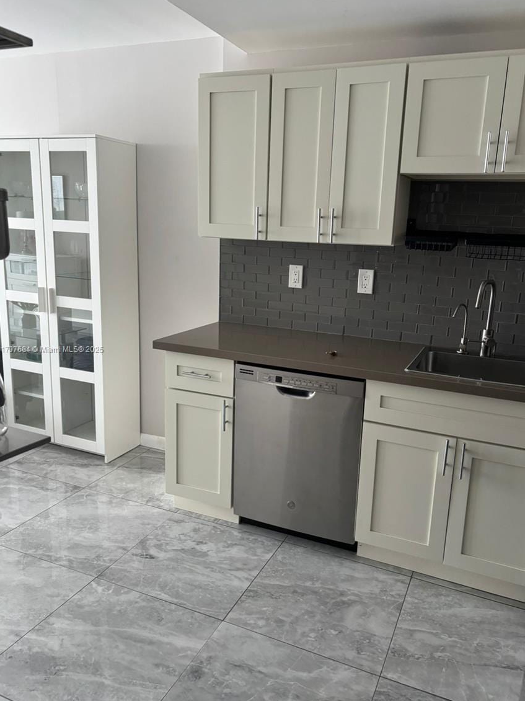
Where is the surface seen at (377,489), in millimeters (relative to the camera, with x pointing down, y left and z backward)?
(618, -509, -2511)

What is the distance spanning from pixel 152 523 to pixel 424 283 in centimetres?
186

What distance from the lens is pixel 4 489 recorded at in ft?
10.7

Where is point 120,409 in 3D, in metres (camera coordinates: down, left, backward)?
(0.38, 0.92, -3.67)

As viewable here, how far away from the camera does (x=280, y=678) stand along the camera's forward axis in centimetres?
195

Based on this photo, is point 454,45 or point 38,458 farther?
point 38,458

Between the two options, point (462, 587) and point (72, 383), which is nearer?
point (462, 587)

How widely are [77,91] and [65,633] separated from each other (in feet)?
10.4

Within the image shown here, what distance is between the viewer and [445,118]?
241 centimetres

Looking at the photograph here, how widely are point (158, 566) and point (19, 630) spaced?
2.02 ft

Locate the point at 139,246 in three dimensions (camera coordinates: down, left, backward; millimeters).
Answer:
(-667, 792, -3646)

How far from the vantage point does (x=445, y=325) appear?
112 inches

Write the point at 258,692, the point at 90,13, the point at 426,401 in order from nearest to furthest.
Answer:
the point at 258,692 → the point at 426,401 → the point at 90,13

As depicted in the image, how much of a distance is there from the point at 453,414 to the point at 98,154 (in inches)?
93.7

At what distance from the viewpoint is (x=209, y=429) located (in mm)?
2837

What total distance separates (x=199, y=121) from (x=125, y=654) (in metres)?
2.39

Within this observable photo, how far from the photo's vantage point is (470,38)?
2612mm

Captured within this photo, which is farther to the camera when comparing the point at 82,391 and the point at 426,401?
the point at 82,391

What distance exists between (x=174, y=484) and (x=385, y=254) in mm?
1629

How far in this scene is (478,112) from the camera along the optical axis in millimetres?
2347

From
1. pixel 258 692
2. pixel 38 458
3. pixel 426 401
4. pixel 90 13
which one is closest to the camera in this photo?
pixel 258 692

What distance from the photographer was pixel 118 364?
360cm

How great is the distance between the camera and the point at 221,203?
2914 millimetres
